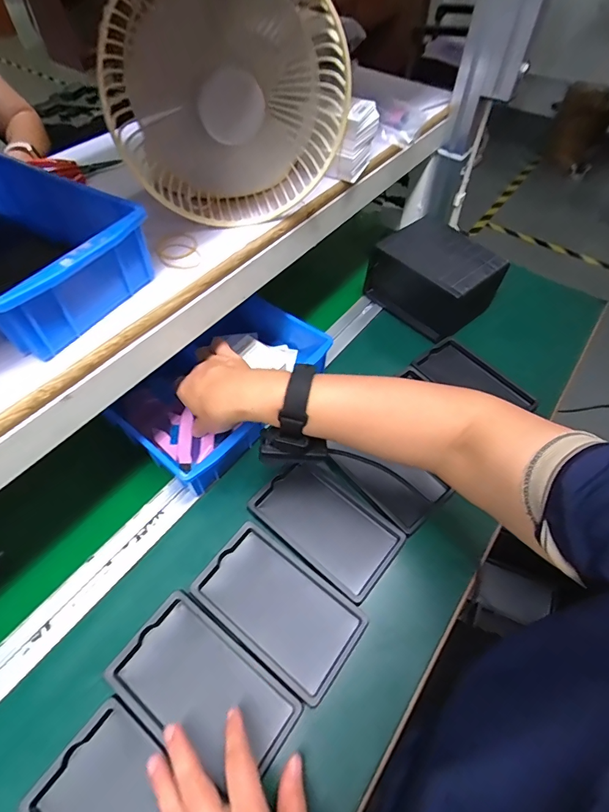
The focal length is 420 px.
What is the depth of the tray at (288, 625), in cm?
42.6
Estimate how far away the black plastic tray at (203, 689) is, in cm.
37.9
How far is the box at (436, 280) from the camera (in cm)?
66.7
